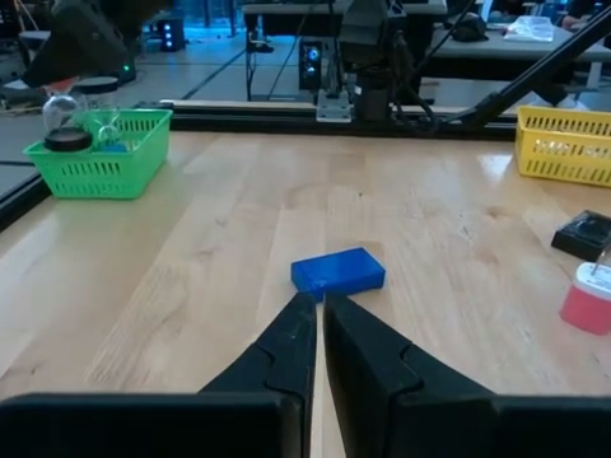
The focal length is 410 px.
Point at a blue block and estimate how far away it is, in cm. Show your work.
Location: (346, 272)
Edges: (294, 284), (380, 265)
Apparent size = √((380 - 294)² + (284 - 265)²) = 88 px
Physical size ≈ 6.5 cm
Distance = focal length × physical size / apparent size = 410 × 6.5 / 88 = 30.3 cm
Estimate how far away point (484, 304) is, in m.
0.291
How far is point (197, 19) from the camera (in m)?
5.293
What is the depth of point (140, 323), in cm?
27.8
